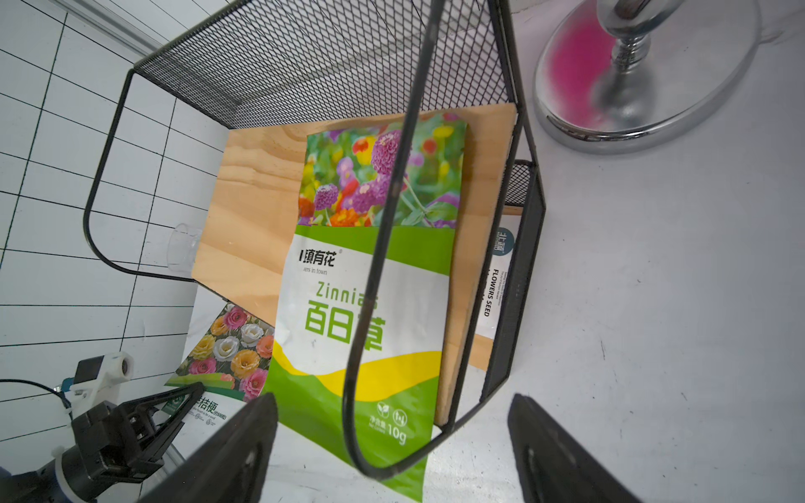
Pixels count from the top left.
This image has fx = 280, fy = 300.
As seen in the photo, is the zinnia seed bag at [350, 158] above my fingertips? yes
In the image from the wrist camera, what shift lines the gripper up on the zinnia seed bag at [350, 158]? 29 mm left, 57 mm up
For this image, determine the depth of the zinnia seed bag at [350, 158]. about 179 mm
